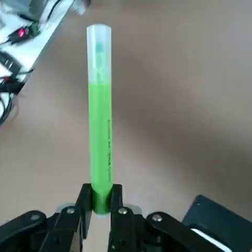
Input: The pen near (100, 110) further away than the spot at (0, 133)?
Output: nope
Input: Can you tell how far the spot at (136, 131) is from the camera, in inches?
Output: approximately 19.9 inches
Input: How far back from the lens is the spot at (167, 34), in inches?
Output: approximately 19.7 inches
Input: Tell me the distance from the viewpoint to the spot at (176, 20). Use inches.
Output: approximately 19.6 inches
